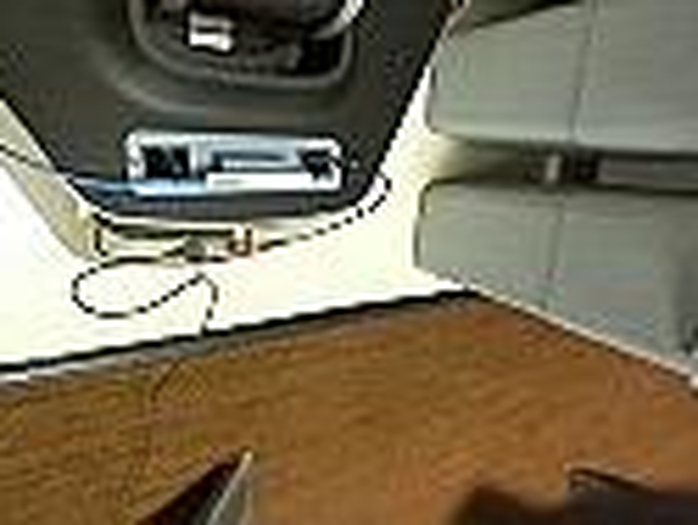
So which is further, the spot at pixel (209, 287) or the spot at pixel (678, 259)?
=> spot at pixel (209, 287)
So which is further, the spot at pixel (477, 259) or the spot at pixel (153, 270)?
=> spot at pixel (477, 259)
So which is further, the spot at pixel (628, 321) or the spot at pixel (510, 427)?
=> spot at pixel (510, 427)
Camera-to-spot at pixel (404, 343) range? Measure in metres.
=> 1.181
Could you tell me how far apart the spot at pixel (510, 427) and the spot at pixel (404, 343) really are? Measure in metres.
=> 0.546
